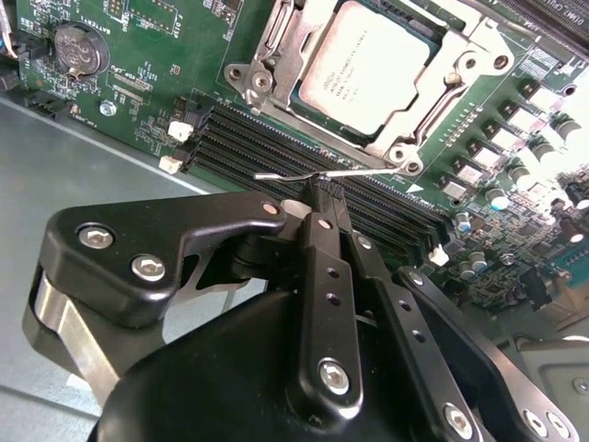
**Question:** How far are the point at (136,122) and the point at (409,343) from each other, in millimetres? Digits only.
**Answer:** 166

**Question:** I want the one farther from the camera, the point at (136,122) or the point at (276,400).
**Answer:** point at (136,122)

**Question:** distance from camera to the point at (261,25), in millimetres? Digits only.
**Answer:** 147

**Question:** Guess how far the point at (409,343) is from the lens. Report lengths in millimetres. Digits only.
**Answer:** 81

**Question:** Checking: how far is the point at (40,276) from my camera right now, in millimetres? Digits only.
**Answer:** 74

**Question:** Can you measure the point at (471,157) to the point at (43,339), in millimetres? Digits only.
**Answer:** 169

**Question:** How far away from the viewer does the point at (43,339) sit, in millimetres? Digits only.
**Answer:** 78

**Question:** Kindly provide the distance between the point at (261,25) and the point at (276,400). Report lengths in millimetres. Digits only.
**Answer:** 139

